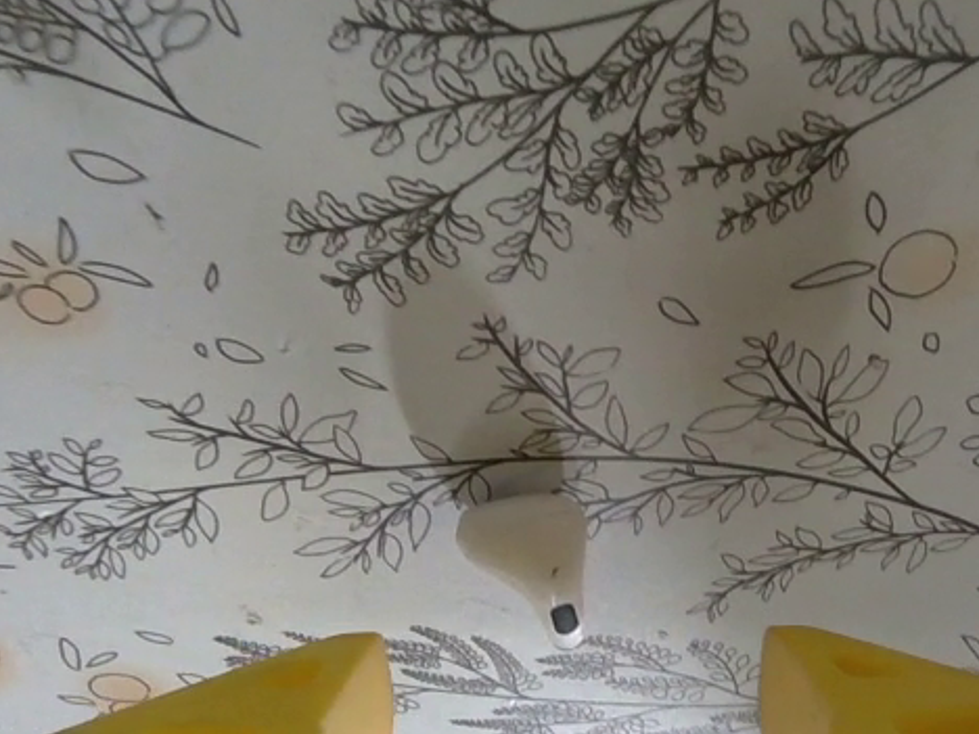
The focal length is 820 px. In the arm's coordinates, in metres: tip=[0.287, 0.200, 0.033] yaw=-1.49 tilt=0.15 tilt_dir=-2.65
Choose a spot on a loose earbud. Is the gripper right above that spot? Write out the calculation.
Loose earbud: pixel (530, 557)
Going straight down, the gripper lands at: (571, 614)
Offset right in the image ~ -0.005 m
Offset up in the image ~ 0.005 m
Image right, in the arm's axes = (cos(yaw), sin(yaw)) = (cos(-1.49), sin(-1.49)) = (0.081, -0.997)
Image up, in the arm's axes = (-sin(yaw), cos(yaw)) = (0.997, 0.081)
Move = offset right * image right + offset up * image up = -0.005 * (0.081, -0.997) + 0.005 * (0.997, 0.081) = (0.005, 0.005) m
Goal = tip + move = (0.287, 0.200) + (0.005, 0.005) = (0.292, 0.205) m
Distance to move = sqrt(0.005**2 + 0.005**2) = 0.007 m
Lined up (within 0.02 m)? 0.007 < 0.02, so yes
